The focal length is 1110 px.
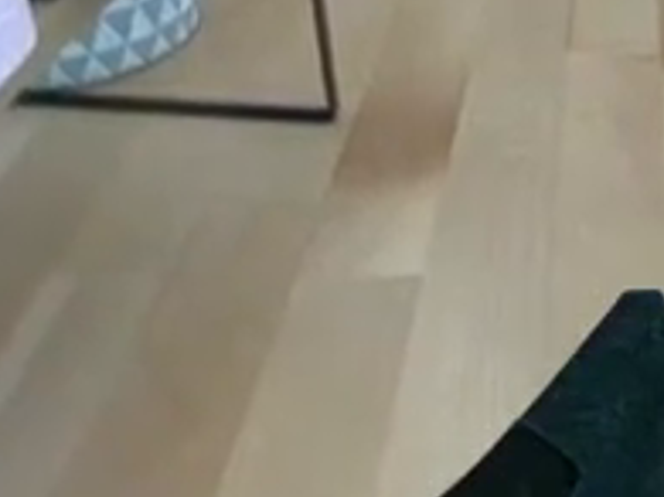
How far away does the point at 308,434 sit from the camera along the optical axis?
366 millimetres

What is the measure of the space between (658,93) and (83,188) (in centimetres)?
25.7

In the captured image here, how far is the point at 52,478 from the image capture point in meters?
0.369

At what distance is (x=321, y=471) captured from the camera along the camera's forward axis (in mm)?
354

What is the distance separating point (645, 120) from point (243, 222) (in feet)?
0.596

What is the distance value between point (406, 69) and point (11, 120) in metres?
0.182

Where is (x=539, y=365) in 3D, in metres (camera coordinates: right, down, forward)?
(0.071, 0.040, 0.374)

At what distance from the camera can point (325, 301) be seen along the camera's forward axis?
416 mm

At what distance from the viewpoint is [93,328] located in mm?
421

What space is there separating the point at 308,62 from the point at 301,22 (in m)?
0.044

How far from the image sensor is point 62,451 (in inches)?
14.85

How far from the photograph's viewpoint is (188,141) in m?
0.511

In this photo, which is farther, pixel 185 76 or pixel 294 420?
pixel 185 76

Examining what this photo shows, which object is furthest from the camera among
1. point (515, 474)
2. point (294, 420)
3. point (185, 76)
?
point (185, 76)

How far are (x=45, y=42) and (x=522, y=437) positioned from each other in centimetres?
23.9

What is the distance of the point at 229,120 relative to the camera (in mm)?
524

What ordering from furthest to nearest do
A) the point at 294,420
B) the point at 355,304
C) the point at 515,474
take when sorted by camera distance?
the point at 355,304 → the point at 294,420 → the point at 515,474

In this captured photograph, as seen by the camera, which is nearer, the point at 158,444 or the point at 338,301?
the point at 158,444

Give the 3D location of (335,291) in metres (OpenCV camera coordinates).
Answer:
(0.003, 0.015, 0.420)

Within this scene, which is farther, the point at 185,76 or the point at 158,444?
the point at 185,76

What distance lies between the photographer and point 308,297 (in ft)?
1.374

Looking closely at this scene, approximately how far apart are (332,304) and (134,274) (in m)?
0.080

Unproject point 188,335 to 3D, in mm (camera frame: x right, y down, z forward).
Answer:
(-47, 30, 411)
